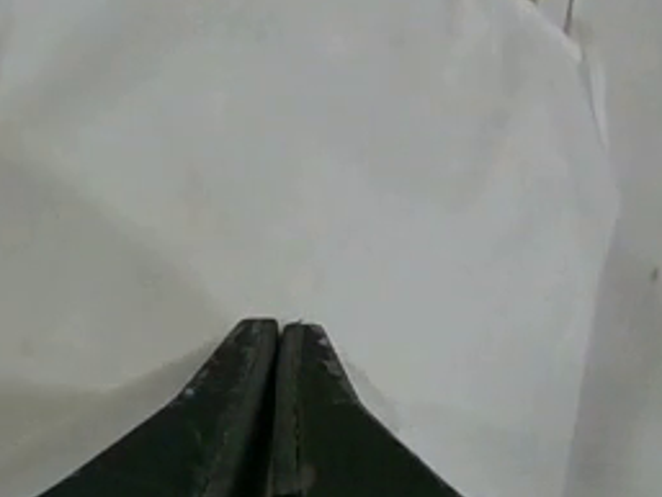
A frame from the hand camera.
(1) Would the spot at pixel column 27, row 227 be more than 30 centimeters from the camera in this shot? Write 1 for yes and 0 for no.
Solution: 0
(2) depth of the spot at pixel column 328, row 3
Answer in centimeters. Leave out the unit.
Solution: 31.9
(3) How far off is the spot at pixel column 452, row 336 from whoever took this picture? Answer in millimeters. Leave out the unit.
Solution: 379
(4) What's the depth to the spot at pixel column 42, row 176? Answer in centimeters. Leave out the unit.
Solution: 24.1
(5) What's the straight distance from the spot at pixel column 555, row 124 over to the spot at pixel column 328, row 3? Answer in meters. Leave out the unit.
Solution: 0.153
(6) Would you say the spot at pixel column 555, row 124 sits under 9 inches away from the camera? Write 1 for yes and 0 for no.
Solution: 0
